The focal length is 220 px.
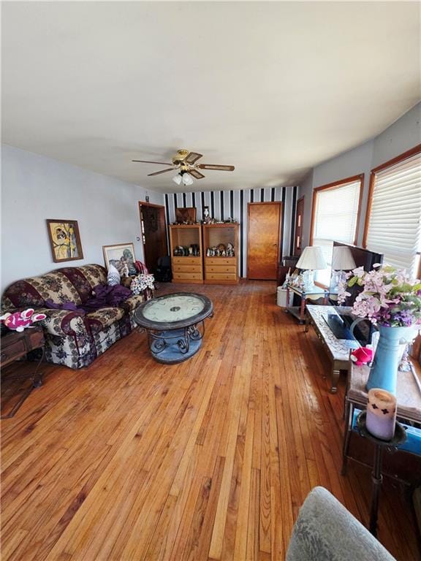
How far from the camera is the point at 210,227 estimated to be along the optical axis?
574 cm

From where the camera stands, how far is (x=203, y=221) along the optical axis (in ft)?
18.7

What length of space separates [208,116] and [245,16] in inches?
37.5

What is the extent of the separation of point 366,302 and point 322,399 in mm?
1193

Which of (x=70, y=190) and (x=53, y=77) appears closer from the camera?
(x=53, y=77)

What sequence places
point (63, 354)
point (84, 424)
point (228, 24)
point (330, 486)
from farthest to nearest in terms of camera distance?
point (63, 354), point (84, 424), point (330, 486), point (228, 24)

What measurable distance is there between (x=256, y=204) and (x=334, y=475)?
5.39 meters

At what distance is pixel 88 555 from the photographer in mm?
1004

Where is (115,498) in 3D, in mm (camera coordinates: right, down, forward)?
(-530, 1221, 1216)

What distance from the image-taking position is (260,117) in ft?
6.33

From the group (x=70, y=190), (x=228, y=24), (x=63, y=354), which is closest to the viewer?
(x=228, y=24)

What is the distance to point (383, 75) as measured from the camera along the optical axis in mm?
1384

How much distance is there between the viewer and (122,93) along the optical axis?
1517 mm

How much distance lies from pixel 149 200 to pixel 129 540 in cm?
554

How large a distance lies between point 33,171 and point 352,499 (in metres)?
4.20

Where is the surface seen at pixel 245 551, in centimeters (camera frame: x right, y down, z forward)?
(16, 126, 100)

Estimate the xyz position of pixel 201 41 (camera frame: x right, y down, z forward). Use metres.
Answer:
(-0.05, -1.23, 1.11)

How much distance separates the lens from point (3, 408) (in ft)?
6.03

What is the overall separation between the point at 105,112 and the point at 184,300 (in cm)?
206

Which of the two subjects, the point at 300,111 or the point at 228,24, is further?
the point at 300,111

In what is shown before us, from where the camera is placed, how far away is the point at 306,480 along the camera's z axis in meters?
1.28

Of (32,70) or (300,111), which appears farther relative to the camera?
(300,111)

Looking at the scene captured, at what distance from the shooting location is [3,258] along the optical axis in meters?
2.42
